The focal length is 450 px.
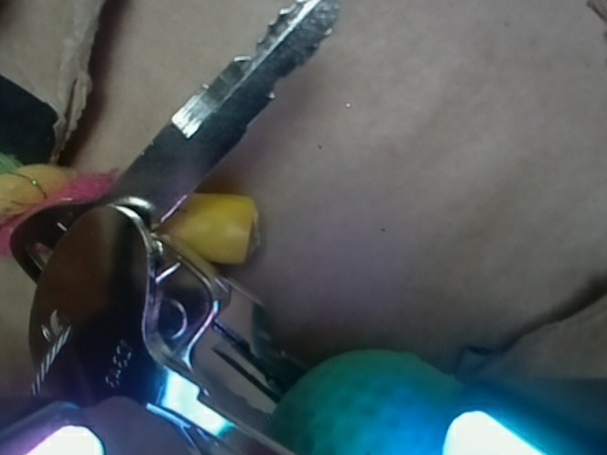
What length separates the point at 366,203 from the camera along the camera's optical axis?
8.9cm

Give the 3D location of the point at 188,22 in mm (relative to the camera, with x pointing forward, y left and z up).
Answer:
(77, 19, 35)

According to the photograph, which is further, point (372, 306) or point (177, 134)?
point (372, 306)

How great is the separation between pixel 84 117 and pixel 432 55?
0.206 feet

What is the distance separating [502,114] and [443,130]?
11 millimetres

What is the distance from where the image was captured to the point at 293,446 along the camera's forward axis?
0.07 meters

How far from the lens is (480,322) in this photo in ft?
0.31

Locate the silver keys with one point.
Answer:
(154, 302)

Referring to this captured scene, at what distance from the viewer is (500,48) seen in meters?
0.08

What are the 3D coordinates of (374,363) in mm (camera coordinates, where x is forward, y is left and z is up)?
(74, -12, -22)

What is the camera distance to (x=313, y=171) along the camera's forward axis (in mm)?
87

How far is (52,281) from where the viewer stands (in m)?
0.07

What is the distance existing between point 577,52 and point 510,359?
0.06 metres

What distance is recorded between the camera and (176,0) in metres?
0.08

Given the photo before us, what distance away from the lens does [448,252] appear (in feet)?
0.30
